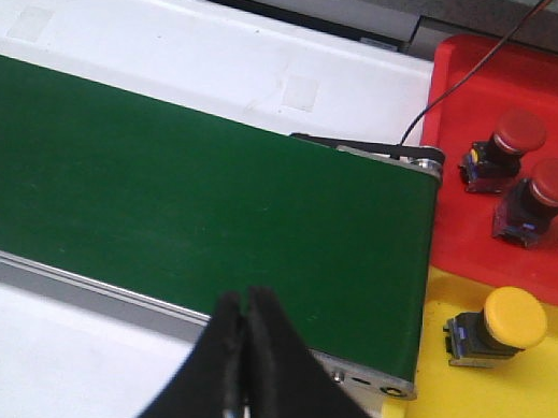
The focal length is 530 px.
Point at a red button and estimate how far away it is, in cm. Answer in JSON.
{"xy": [520, 130], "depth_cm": 39.8}
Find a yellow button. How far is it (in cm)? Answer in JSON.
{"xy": [514, 315], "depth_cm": 32.5}
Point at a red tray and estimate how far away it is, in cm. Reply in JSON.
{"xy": [544, 84], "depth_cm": 51.0}
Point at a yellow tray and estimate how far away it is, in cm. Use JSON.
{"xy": [526, 406], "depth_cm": 37.1}
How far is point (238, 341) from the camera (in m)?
0.090
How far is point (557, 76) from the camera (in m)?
0.502
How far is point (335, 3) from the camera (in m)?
0.524
